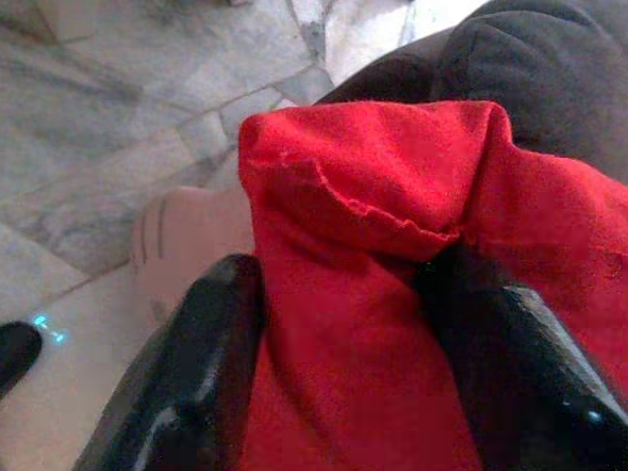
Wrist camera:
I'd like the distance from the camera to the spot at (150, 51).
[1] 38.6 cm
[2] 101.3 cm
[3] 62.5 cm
3

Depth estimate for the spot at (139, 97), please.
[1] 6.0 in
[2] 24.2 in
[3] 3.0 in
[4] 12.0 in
2

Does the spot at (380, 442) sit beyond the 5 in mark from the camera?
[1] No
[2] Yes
1

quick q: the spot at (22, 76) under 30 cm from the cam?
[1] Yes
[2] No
2

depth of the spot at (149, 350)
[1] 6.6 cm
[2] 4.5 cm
1

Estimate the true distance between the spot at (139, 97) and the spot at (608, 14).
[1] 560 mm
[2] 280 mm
1

